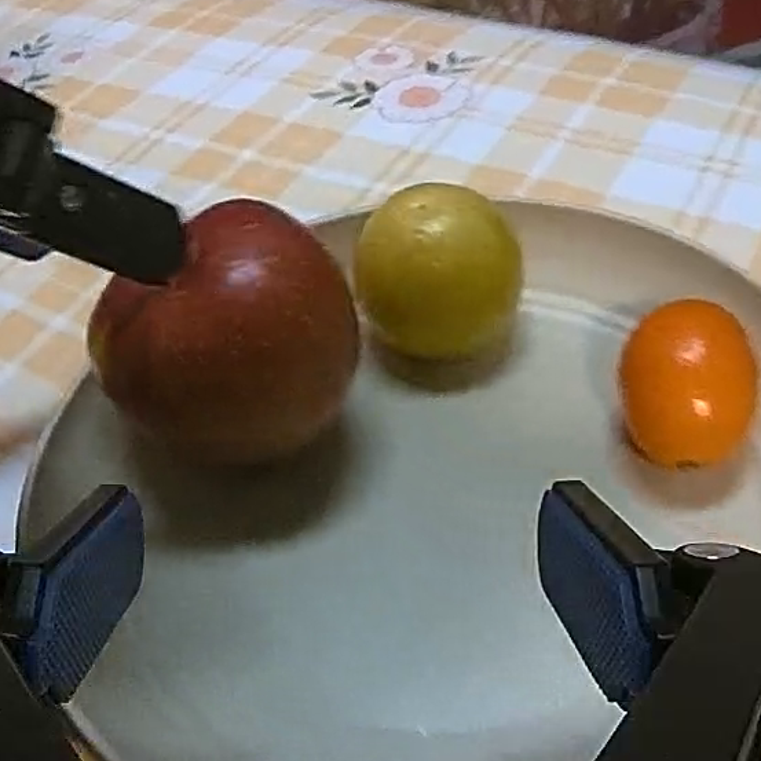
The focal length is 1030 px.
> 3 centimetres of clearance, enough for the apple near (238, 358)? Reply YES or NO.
NO
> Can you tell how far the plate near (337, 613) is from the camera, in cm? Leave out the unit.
22.3
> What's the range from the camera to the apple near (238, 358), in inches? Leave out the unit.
8.7
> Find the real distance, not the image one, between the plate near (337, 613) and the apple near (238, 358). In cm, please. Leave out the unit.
6.2
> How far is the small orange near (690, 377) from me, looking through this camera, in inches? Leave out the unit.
9.0
